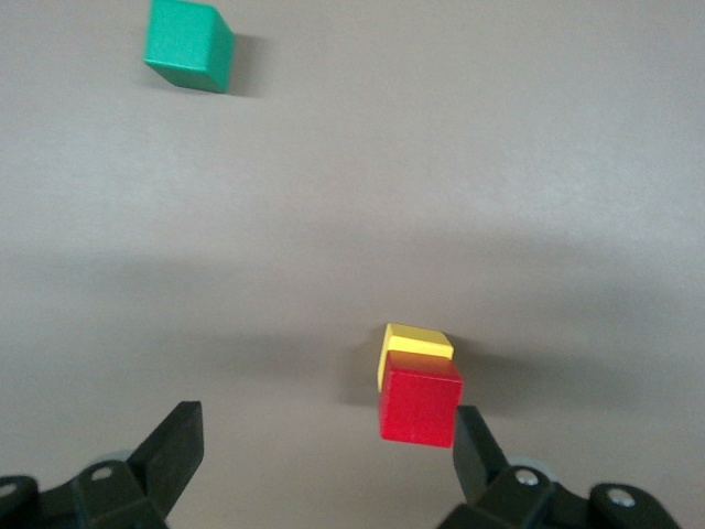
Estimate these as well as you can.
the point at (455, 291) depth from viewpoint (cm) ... 37.7
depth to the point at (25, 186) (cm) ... 38.4
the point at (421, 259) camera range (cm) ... 37.6
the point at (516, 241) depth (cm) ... 37.2
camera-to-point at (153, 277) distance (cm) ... 38.7
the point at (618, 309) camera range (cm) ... 37.3
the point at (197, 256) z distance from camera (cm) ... 38.4
